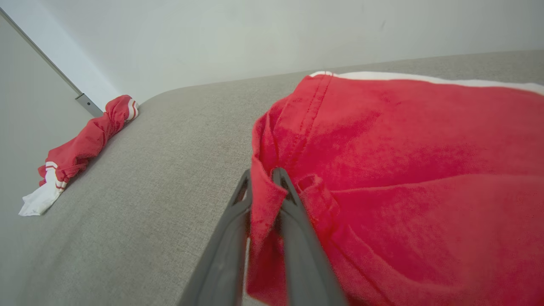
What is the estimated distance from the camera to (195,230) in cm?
16.9

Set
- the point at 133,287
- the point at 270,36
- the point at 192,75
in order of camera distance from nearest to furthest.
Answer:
the point at 133,287 < the point at 270,36 < the point at 192,75

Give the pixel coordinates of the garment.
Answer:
(403, 149)

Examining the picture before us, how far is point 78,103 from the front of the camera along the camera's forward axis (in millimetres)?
876

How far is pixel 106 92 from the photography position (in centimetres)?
97.1

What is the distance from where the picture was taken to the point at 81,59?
871 mm

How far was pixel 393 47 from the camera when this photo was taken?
14.93 inches

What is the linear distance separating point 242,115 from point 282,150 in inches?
5.92

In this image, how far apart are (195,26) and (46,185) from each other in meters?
0.476

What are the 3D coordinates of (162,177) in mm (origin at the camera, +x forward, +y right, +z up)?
(234, -124, -10)

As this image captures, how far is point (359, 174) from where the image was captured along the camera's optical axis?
0.121m

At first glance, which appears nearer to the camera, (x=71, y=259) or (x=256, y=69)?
(x=71, y=259)

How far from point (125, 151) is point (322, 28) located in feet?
1.388

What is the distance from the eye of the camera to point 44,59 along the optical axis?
0.769 metres

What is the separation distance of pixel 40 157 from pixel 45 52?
417 mm

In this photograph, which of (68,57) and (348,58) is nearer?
(348,58)

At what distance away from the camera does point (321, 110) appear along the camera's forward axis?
0.130 metres

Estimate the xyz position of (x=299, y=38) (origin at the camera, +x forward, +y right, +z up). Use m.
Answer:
(0.442, 0.057, 0.277)
